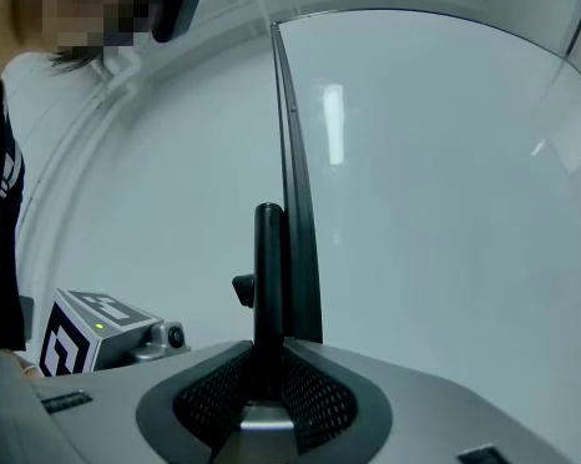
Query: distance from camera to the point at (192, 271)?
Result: 60.0 centimeters
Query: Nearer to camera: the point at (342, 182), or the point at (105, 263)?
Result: the point at (342, 182)
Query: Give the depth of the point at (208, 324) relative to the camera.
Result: 52.1 centimeters
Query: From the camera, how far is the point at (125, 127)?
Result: 121.1 centimeters
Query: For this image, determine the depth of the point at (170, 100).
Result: 119.0 centimeters
